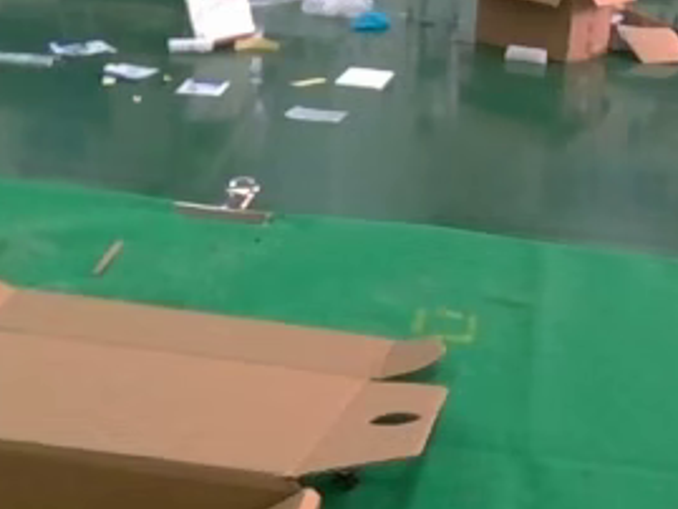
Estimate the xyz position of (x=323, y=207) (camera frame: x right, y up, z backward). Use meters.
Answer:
(-0.035, 0.130, -2.793)

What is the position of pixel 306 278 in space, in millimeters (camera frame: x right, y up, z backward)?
(-20, -16, -682)

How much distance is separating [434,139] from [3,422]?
9.542 feet

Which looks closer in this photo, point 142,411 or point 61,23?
point 142,411

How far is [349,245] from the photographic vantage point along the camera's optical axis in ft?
2.39

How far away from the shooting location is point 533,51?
4123mm

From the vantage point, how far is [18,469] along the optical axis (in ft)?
1.38

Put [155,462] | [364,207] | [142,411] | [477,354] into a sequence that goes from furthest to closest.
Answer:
1. [364,207]
2. [477,354]
3. [142,411]
4. [155,462]

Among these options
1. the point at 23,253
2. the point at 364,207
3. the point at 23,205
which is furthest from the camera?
the point at 364,207

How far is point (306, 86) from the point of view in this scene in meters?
3.70

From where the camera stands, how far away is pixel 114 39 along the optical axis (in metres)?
4.15

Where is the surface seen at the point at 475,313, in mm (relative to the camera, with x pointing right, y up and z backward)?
(89, -39, -640)

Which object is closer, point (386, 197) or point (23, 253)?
point (23, 253)

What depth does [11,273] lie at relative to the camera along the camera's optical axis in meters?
0.67

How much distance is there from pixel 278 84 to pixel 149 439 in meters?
3.37

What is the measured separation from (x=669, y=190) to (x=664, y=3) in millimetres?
2398

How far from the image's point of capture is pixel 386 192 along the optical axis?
2.89 metres

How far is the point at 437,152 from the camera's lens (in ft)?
10.45

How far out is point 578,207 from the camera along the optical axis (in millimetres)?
2839

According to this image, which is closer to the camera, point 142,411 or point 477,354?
point 142,411

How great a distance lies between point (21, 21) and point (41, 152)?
1.46m

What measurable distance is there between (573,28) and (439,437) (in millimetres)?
3717

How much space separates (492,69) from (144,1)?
173.6 cm
